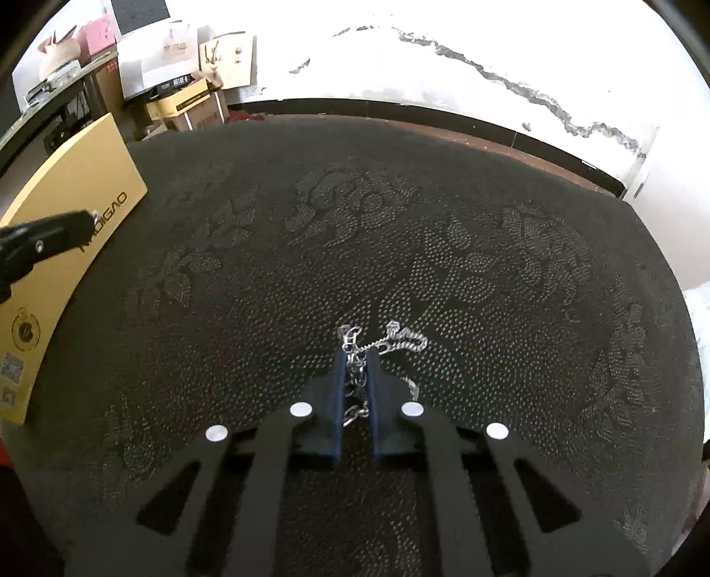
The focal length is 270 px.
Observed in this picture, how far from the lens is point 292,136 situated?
256mm

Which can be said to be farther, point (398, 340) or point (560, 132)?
point (560, 132)

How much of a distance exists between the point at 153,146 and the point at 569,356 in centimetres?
57.1

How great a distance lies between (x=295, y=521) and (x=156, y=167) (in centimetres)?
38.9

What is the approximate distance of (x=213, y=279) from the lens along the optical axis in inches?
6.15

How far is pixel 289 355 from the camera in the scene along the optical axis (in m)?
0.131

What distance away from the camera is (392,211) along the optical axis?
0.186m

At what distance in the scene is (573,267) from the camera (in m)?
0.160

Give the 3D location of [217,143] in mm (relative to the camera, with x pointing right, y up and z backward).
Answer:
(-173, 182, -268)

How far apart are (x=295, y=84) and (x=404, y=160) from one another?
1435 millimetres

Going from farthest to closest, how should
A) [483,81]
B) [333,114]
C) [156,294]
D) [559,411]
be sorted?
1. [333,114]
2. [483,81]
3. [156,294]
4. [559,411]

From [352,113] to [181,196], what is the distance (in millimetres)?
1369

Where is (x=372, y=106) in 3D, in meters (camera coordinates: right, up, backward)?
(0.084, 0.969, -1.191)

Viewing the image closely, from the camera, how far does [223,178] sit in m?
0.218

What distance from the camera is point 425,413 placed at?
0.076 metres

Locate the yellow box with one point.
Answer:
(65,269)

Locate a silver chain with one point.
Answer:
[391,340]

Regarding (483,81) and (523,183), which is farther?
(483,81)

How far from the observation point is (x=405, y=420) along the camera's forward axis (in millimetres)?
74
